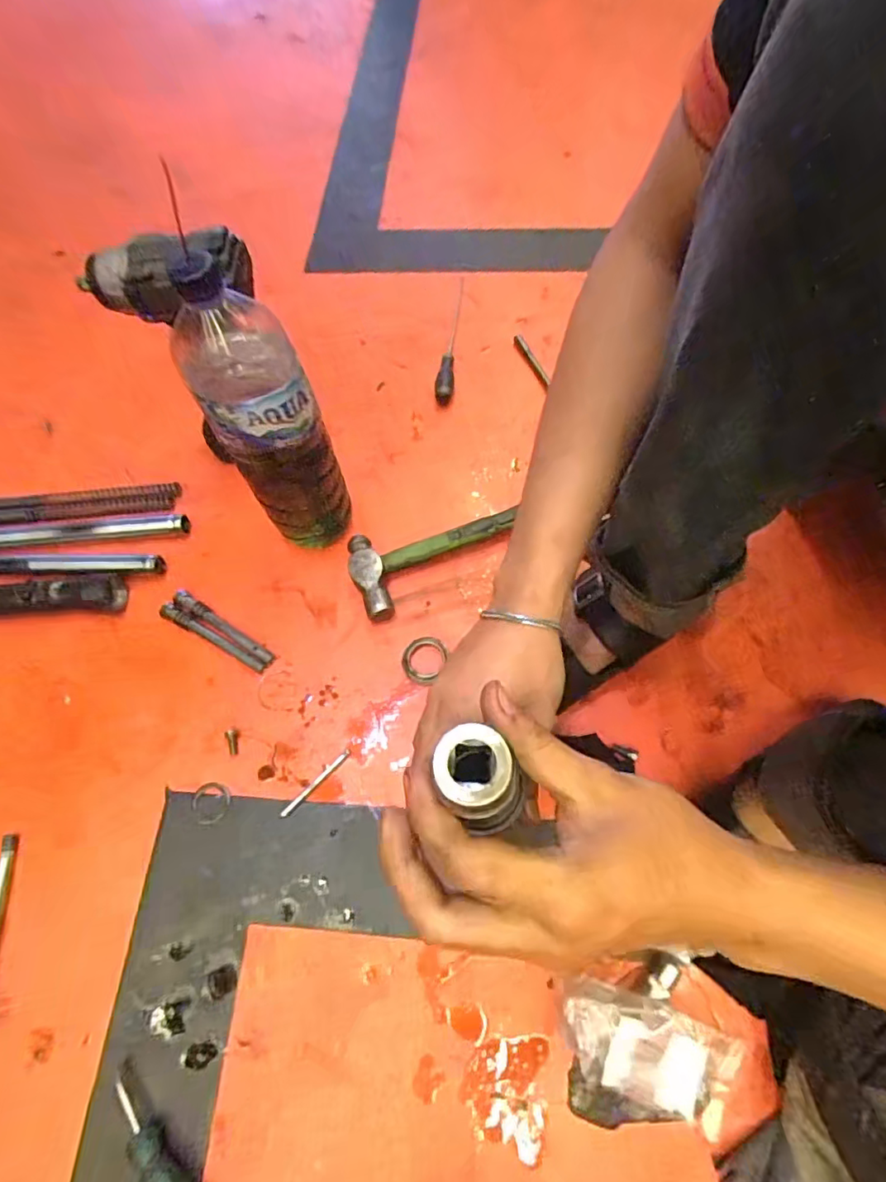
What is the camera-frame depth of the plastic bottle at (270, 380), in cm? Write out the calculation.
Edge pixels: (181, 253), (340, 539)
Real span across the view: about 29.9 cm
Span in the image = sqrt((340 - 181)^2 + (539 - 253)^2) = 327 px
Focal length: about 550 px
Distance = focal length * real span / span in the image = 550 * 29.9 / 327 = 50.3 cm
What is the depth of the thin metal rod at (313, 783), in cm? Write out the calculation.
Edge pixels: (280, 818), (349, 751)
Real span across the view: about 9.0 cm
Span in the image = sqrt((349 - 280)^2 + (818 - 751)^2) = 96 px
Distance = focal length * real span / span in the image = 550 * 9.0 / 96 = 51.6 cm
